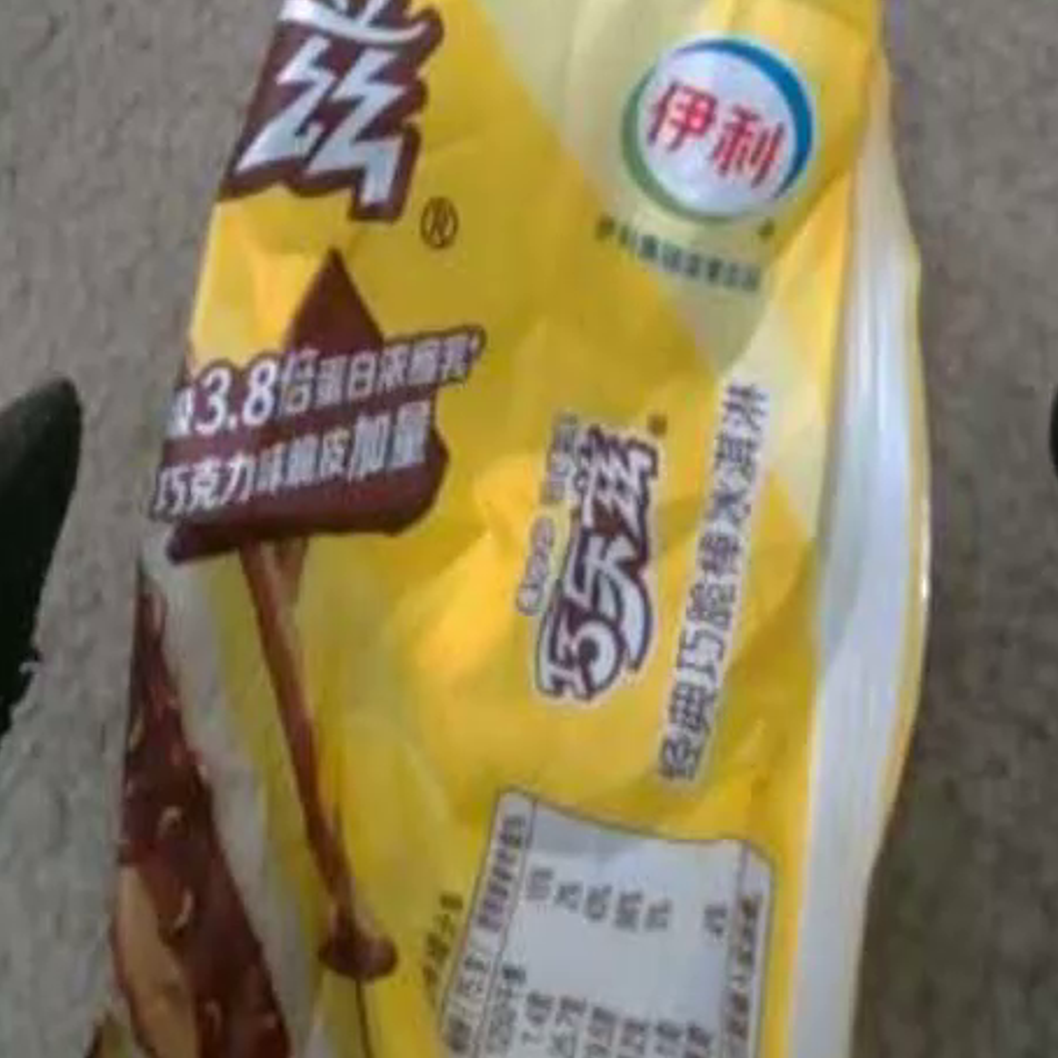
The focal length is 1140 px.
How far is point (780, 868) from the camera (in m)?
0.114
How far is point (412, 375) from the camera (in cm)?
12.6
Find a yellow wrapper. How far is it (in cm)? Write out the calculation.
Pixel: (535, 589)
Edges: (170, 417), (924, 496)
Size in pixels = √((924 - 170)² + (496 - 417)²) = 758 px
Real size ≈ 8.1 cm
Depth = focal length × real size / size in pixels = 1140 × 8.1 / 758 = 12.2 cm
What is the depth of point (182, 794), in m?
0.115
